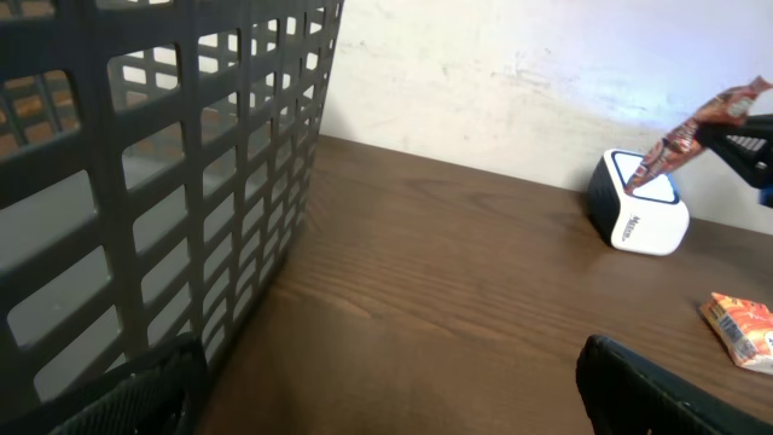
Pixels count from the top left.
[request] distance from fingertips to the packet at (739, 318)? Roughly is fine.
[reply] Roughly 418 mm
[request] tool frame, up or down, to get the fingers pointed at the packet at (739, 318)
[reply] Down
